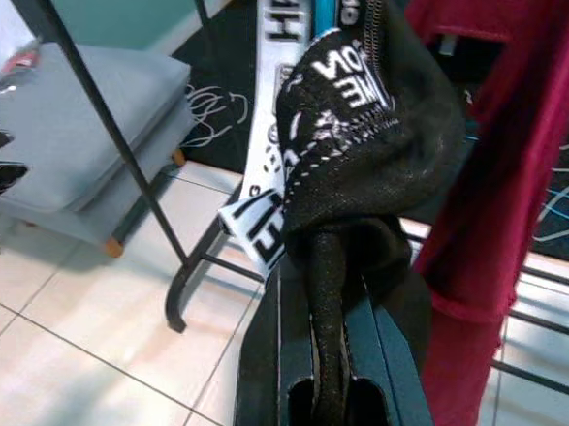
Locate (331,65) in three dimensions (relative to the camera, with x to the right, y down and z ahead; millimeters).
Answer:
(12, -37, 97)

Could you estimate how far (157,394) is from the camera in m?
0.799

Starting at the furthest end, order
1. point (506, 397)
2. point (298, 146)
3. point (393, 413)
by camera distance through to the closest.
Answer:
point (506, 397) → point (298, 146) → point (393, 413)

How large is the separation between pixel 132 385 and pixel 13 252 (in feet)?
1.816

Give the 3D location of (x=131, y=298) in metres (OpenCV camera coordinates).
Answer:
(-0.371, 0.207, 0.941)

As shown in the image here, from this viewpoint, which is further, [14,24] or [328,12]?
[14,24]

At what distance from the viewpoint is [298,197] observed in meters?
0.079

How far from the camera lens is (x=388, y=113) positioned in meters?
0.097

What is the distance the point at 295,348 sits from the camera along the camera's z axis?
0.068 meters

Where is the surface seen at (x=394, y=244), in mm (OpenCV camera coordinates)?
(24, 7, 84)

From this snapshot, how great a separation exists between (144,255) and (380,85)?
3.291 ft

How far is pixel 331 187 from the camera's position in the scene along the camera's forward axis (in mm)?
78

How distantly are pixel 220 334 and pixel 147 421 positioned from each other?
0.703ft

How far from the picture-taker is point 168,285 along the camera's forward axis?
950 mm

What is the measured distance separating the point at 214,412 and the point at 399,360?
2.644ft

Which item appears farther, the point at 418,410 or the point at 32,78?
the point at 32,78

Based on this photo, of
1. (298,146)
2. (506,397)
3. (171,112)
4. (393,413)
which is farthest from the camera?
(171,112)

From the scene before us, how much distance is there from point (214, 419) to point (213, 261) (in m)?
0.321

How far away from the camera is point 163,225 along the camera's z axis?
75.8 cm

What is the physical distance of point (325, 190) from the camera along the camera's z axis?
0.078 m

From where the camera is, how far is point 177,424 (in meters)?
0.762

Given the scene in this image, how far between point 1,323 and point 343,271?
1.142m

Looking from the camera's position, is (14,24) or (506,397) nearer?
(506,397)
